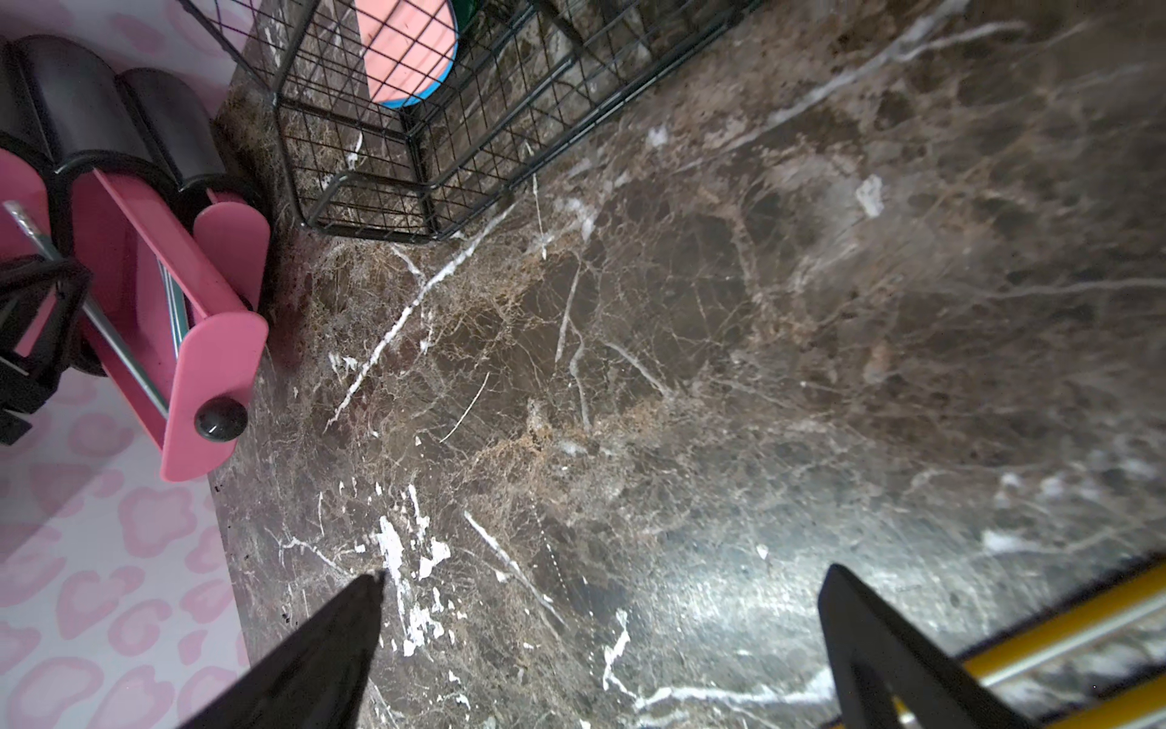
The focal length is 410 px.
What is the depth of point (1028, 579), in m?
0.115
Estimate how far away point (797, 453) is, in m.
0.146
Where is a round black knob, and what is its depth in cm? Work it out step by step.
Location: (220, 421)
Edge pixels: (221, 397), (221, 441)
Size in pixels = 441 - 397 = 44 px
Actual size ≈ 3.2 cm
Depth = focal length × actual size / size in pixels = 410 × 3.2 / 44 = 29.8 cm
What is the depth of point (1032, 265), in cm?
10.8
